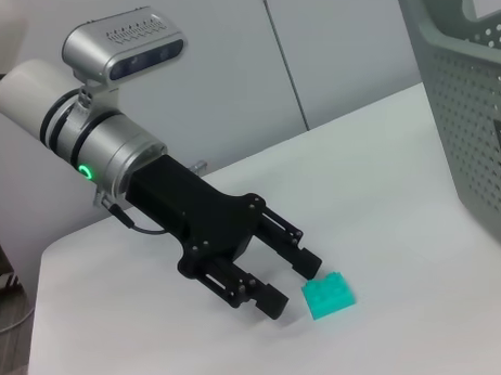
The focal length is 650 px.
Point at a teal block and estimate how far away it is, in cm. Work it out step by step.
Location: (329, 297)
Edge pixels: (306, 303), (348, 286)
Apparent span = sqrt((348 - 306)^2 + (303 - 286)^2) = 45 px
Physical span: about 3.3 cm
Distance from the camera = focal length * physical span / apparent span = 650 * 3.3 / 45 = 47.7 cm
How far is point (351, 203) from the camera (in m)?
0.611
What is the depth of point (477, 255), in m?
0.471
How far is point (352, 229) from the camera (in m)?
0.565
